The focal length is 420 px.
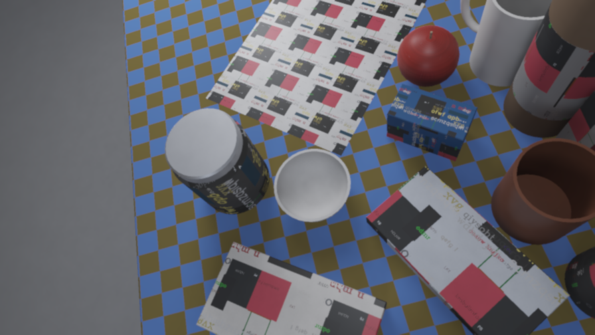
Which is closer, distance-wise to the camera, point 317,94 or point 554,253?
point 554,253

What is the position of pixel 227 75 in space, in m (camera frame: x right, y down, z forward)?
(-0.098, -0.129, 0.584)

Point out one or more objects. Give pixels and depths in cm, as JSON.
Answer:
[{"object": "box", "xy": [284, 300], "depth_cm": 41.3}, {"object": "jar", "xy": [217, 161], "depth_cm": 40.1}, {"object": "bowl", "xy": [312, 185], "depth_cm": 49.2}]

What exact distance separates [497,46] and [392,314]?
30.3cm

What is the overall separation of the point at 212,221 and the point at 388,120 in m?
0.238

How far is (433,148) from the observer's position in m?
0.471

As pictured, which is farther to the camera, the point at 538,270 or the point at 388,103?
the point at 388,103

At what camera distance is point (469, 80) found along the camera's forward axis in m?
0.511

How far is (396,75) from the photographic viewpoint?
20.99 inches

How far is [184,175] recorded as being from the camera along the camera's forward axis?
40.1cm

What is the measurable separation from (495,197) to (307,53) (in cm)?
30.3

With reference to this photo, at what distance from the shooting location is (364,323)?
1.284ft

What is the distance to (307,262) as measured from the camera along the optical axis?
1.514 ft

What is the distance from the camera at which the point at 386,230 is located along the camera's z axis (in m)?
0.439

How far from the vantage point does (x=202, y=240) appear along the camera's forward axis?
49.5cm

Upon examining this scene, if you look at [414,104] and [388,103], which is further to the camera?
[388,103]

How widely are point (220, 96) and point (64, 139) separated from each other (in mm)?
1260

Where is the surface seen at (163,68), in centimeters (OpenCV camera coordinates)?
(-19.8, -14.6, 61.3)
